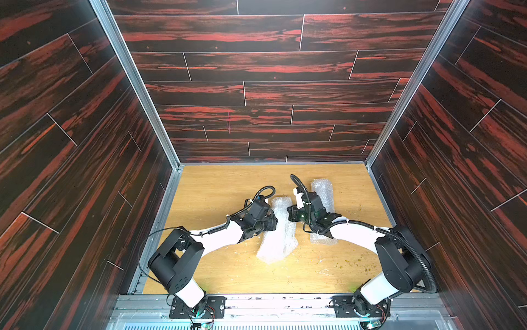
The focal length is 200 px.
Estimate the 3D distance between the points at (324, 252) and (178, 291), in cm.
62.7
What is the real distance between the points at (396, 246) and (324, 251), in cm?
40.7
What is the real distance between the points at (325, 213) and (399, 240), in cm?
24.9
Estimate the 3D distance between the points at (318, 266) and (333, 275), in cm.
6.5
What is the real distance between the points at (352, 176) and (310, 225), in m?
0.598
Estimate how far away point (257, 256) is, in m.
0.820
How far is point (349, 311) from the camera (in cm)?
73.5
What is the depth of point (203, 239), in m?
0.496
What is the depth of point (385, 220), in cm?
98.7
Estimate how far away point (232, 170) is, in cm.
120.9
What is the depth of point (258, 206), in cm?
69.7
